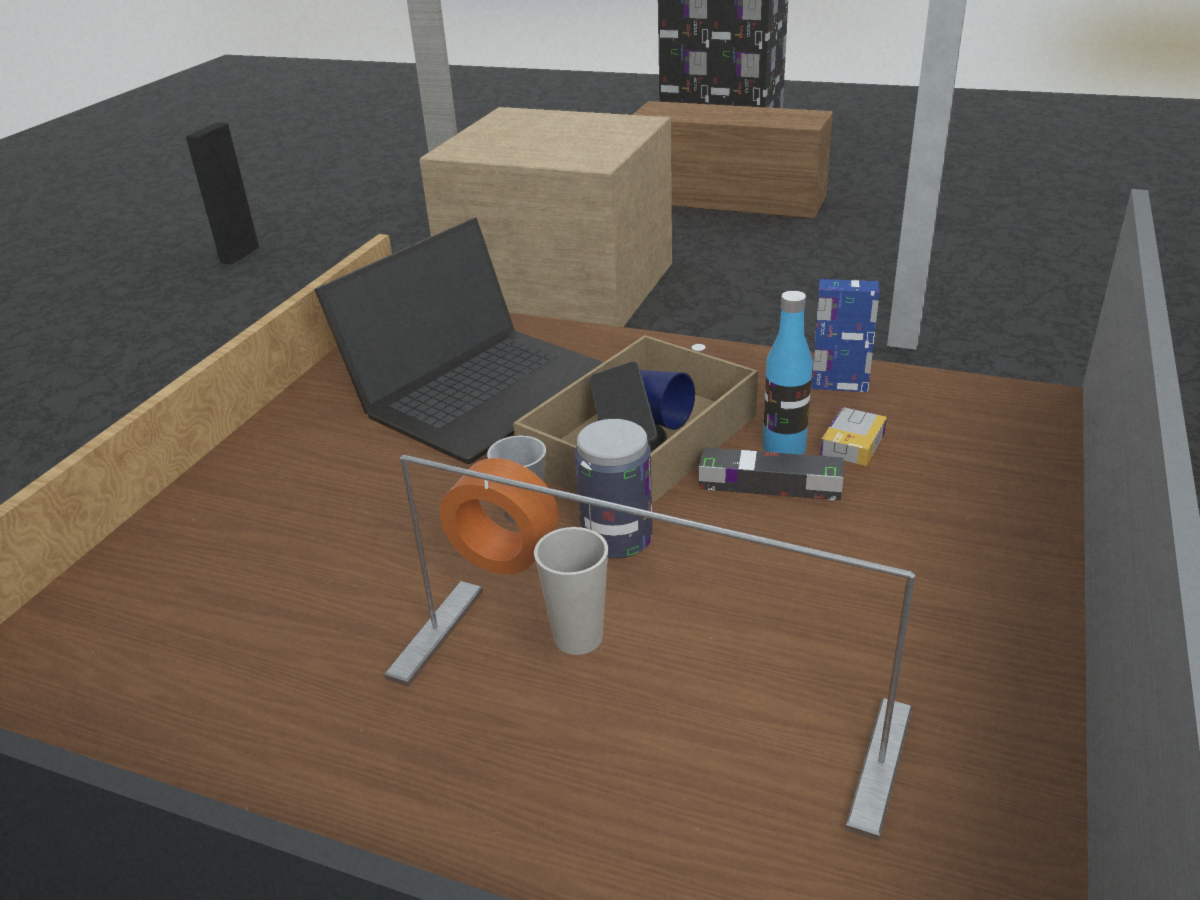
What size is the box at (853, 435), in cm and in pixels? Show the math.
True span: about 7.1 cm
Edges: (828, 429), (879, 442)
Span in pixels = sqrt((879 - 828)^2 + (442 - 429)^2) = 53 px
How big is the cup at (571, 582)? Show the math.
True span: about 12.0 cm
Edges: (571, 527), (571, 653)
Span in pixels = 653 - 527 = 126 px
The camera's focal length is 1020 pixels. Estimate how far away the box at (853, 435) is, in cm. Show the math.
Distance = focal length * true span / span in pixels = 1020 * 7.1 / 53 = 136.6 cm
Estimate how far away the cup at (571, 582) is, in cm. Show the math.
Distance = focal length * true span / span in pixels = 1020 * 12.0 / 126 = 97.1 cm
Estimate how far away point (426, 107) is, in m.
4.14
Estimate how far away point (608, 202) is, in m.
3.00
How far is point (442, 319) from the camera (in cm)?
162.4
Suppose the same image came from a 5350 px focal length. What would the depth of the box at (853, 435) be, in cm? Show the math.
Distance = focal length * true span / span in pixels = 5350 * 7.1 / 53 = 716.7 cm
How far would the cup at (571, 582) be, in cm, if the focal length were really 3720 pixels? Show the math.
Distance = focal length * true span / span in pixels = 3720 * 12.0 / 126 = 354.3 cm
